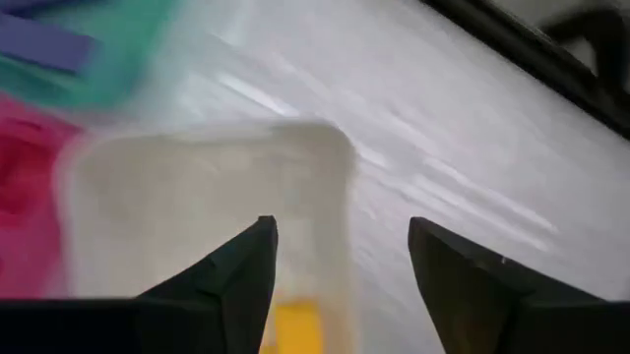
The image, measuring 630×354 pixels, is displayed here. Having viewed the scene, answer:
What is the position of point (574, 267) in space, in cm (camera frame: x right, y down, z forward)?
(23.6, 8.2, 28.5)

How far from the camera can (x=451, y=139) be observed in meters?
0.263

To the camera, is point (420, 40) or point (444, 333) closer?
point (444, 333)

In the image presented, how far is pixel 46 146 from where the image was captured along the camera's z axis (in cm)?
20.5

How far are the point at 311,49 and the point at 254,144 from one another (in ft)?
0.278

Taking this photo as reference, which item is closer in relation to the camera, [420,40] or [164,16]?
[164,16]

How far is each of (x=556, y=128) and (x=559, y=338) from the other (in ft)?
0.965

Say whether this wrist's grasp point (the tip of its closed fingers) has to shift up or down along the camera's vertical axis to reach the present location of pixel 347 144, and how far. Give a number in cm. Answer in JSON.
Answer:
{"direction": "up", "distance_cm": 4.3}

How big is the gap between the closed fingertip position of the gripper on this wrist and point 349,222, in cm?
14.7

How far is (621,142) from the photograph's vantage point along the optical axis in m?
0.286

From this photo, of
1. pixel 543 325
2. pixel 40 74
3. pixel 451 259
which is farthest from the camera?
pixel 40 74

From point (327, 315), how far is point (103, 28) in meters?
0.267

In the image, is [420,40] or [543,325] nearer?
[543,325]

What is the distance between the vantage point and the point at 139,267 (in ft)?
0.757

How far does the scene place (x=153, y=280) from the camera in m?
0.233

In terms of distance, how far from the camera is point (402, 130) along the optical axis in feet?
0.841

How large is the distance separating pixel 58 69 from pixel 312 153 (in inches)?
7.01

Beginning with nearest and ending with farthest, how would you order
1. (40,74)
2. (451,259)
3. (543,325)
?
(543,325)
(451,259)
(40,74)

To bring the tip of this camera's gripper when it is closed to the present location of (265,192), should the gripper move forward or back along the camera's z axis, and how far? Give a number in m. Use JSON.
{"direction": "forward", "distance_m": 0.134}

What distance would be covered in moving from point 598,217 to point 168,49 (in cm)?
38.8

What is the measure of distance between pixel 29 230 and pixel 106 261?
0.167 ft

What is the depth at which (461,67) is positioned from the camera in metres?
0.261

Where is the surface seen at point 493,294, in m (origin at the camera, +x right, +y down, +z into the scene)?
(0.036, 0.024, 0.064)

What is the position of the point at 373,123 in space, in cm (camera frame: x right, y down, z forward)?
(4.8, -4.2, 25.3)

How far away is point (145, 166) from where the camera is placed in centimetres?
23.0

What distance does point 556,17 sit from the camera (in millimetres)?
270

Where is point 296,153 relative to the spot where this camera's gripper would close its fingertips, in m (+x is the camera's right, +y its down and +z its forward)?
(-0.023, -0.036, 0.136)
